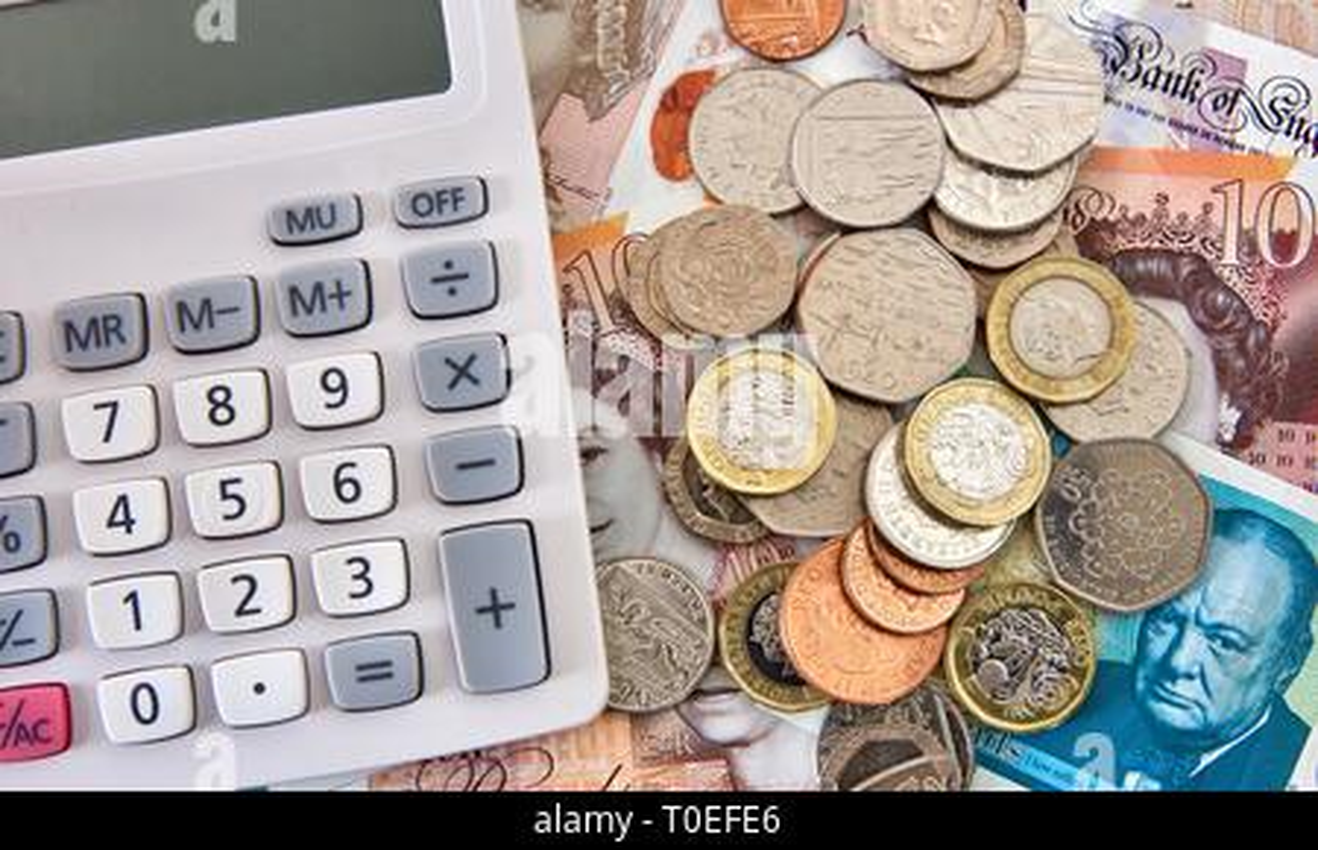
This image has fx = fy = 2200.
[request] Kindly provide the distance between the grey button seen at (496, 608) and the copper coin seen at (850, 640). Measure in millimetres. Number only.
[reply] 58
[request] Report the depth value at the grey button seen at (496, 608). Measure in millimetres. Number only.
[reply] 320
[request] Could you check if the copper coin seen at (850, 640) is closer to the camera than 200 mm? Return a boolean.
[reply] False
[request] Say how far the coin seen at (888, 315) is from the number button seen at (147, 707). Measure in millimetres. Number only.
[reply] 129
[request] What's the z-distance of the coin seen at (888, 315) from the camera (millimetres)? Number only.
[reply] 351
